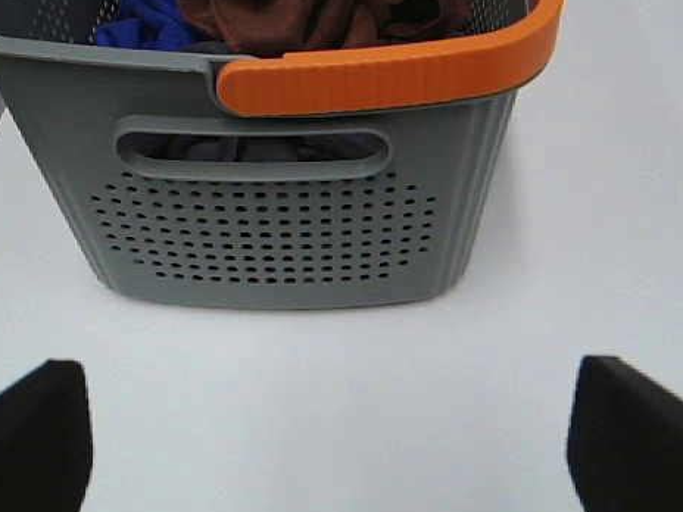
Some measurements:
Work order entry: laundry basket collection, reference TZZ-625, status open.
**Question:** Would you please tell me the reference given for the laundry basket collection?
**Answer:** The reference for the laundry basket collection is TZZ-625.

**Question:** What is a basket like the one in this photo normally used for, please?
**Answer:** Holding or carrying laundry

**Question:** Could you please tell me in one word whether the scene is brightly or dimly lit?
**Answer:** Brightly

**Question:** Quick one: depth of the blue cloth at 149,6 (cm)?
**Answer:** ~47.4 cm

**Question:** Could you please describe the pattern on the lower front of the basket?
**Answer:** Rows of small holes

